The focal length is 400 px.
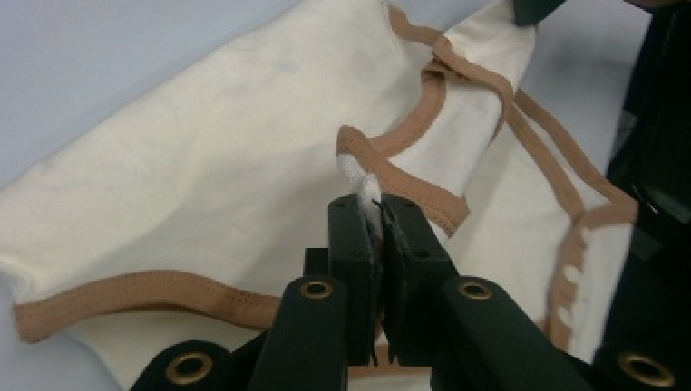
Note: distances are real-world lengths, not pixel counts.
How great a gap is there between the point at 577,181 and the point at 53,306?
0.259m

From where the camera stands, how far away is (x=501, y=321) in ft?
0.207

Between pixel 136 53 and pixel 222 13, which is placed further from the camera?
pixel 222 13

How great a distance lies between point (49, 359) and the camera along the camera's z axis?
0.428 ft

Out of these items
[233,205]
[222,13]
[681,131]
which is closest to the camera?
[233,205]

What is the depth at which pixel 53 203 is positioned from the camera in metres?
0.146

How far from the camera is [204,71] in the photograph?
19.9 centimetres

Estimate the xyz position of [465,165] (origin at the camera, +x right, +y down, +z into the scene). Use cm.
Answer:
(5.2, -1.3, 17.2)

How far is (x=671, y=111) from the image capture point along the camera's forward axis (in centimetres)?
69.7

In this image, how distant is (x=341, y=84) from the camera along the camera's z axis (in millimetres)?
231

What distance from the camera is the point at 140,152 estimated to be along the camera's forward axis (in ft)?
0.565

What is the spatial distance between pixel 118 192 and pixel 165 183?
0.063ft

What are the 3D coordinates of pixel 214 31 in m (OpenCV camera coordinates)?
(-0.082, -0.103, 0.247)

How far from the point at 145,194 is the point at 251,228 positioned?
0.048m

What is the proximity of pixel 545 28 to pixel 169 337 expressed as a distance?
367 millimetres

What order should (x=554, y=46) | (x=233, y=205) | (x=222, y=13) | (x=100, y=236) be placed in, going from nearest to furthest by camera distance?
(x=100, y=236), (x=233, y=205), (x=222, y=13), (x=554, y=46)

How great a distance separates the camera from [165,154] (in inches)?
6.99

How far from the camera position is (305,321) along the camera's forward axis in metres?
0.063

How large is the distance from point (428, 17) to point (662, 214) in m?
0.488

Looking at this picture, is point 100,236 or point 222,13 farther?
point 222,13

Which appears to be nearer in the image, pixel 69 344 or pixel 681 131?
pixel 69 344

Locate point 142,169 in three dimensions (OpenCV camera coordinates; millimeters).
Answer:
(-89, -12, 171)
